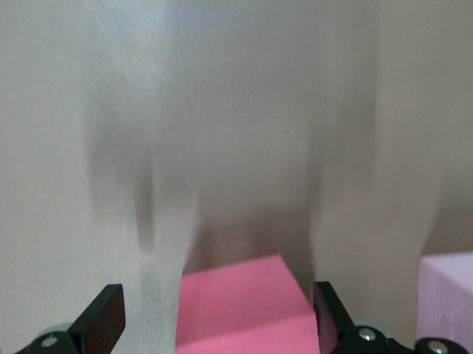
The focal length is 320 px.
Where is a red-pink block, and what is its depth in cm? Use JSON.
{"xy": [247, 315], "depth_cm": 13.6}
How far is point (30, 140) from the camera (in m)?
0.166
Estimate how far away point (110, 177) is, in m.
0.173
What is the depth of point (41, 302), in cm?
17.8
